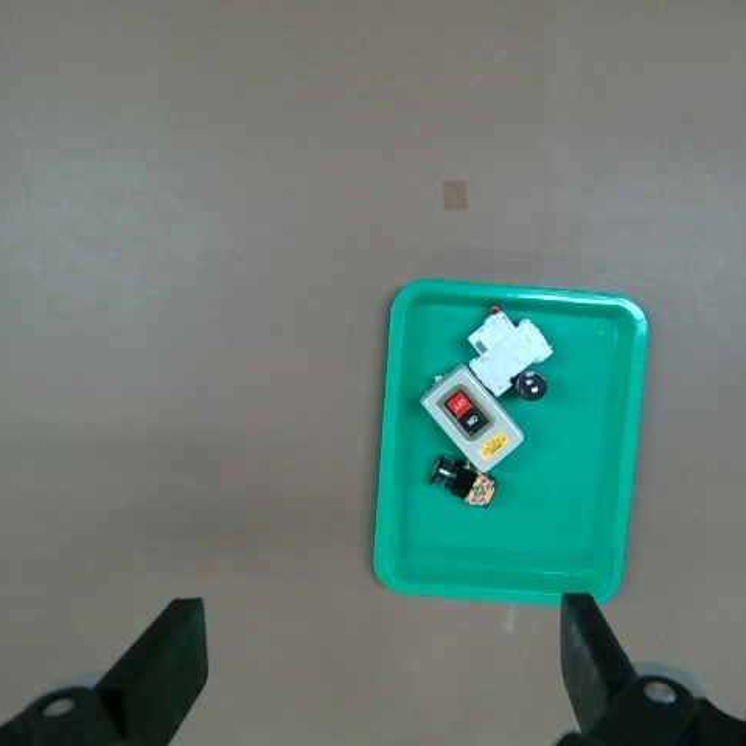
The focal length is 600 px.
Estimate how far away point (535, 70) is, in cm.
61.3
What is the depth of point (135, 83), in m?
0.613
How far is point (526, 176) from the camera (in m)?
0.622
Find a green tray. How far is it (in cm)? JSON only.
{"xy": [543, 546], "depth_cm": 65.5}
